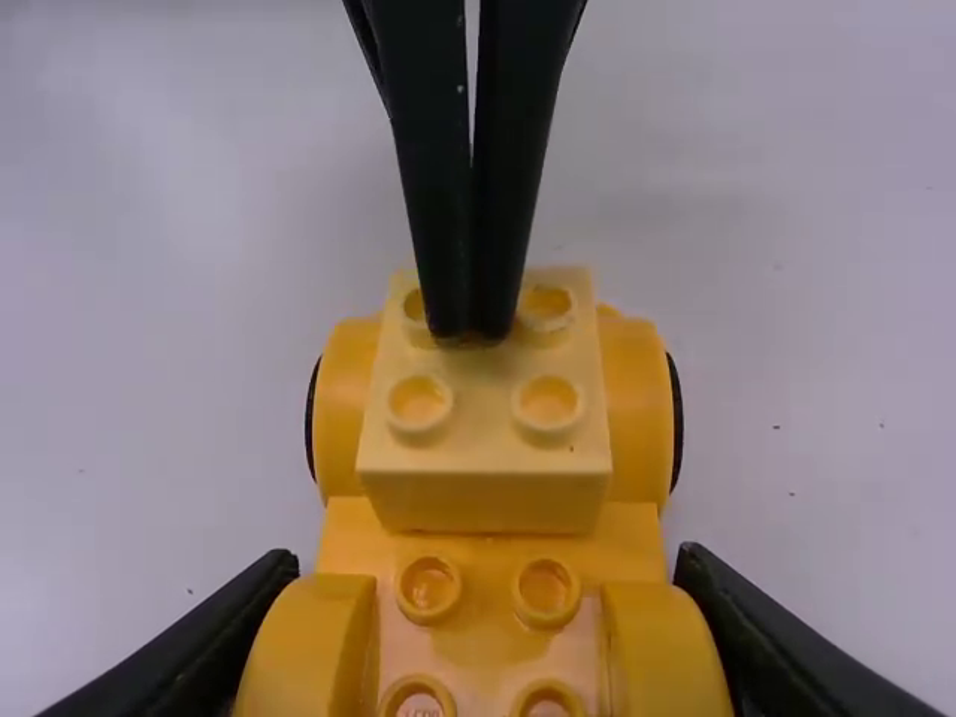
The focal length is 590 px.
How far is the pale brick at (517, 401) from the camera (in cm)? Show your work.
True size: about 3.1 cm
Opposite edges: (368, 401), (605, 401)
Apparent size = 605 - 368 = 237 px
Depth = focal length * true size / apparent size = 590 * 3.1 / 237 = 7.7 cm
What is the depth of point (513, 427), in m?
0.073
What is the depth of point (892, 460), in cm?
11.5
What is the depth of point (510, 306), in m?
0.075
